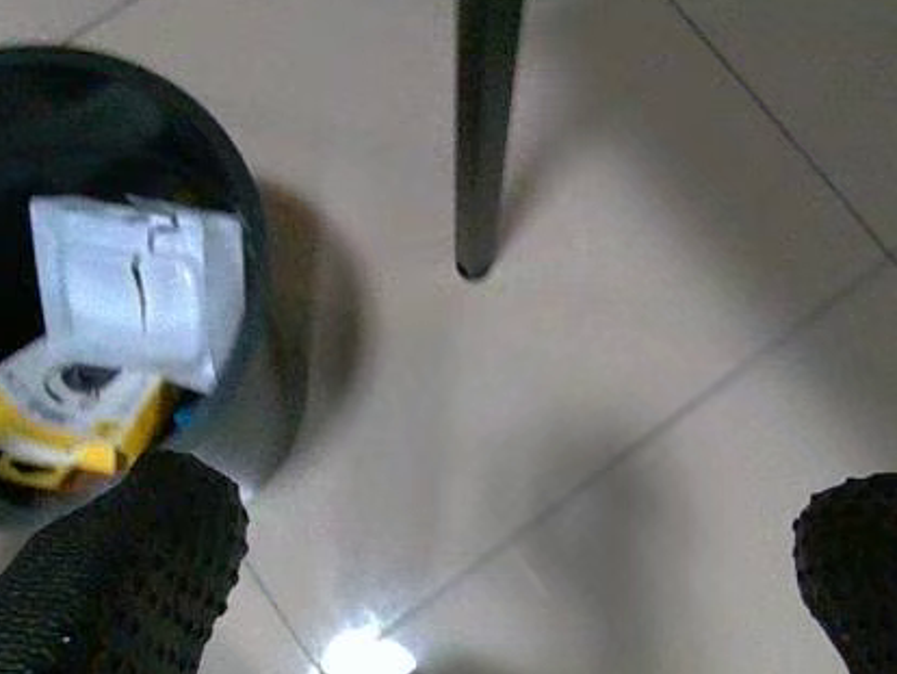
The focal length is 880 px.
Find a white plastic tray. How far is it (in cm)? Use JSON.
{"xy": [131, 280], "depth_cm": 52.0}
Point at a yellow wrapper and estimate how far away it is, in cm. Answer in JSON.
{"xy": [57, 419], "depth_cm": 51.6}
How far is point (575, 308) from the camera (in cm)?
66.6
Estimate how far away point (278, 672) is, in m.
0.630
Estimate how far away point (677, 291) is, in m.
0.668
